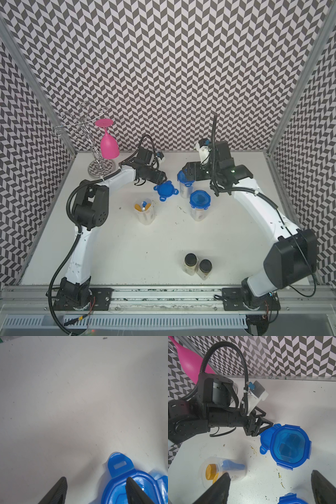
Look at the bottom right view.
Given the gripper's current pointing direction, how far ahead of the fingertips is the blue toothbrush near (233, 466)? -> 15.4 centimeters
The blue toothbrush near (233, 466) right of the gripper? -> nope
